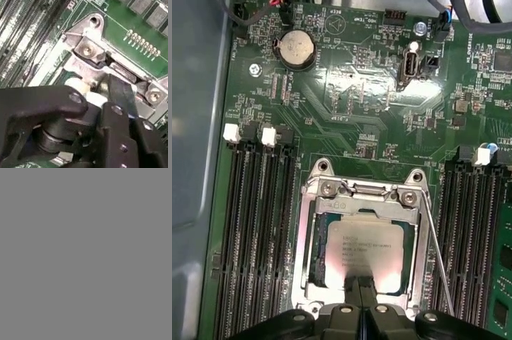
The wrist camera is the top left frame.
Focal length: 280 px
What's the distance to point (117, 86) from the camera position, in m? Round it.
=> It's roughly 0.15 metres from the lens.
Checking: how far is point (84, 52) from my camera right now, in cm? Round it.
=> Depth: 15 centimetres.
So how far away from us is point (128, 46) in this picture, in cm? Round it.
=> Its depth is about 15 centimetres.
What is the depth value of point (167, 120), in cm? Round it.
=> Close to 17 centimetres.
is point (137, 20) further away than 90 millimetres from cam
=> yes
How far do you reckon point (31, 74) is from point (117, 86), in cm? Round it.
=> Roughly 5 centimetres in a straight line.
